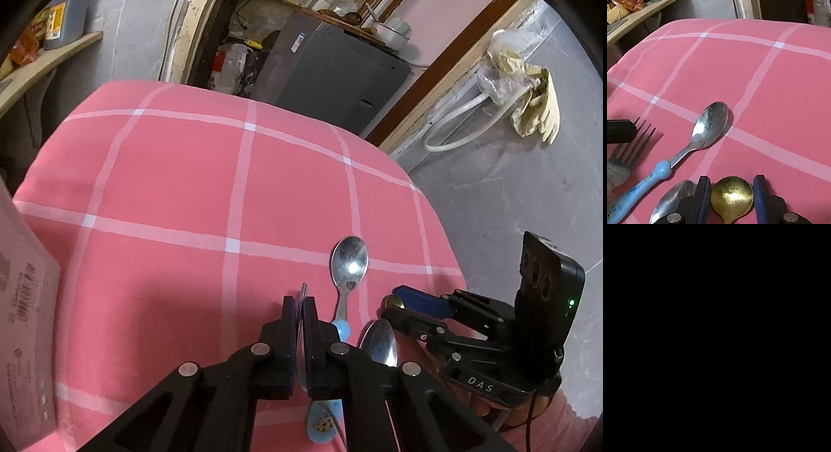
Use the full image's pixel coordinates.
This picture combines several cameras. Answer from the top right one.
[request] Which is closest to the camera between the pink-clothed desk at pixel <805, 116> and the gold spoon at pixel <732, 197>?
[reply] gold spoon
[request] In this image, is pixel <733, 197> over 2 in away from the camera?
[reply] Yep
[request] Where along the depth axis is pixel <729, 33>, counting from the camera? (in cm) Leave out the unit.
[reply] 21.9
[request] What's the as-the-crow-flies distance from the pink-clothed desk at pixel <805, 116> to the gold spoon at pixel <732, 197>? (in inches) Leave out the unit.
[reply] 3.0
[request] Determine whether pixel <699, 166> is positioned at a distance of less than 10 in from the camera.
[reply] Yep
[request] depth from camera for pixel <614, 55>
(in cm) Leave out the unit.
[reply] 61.3
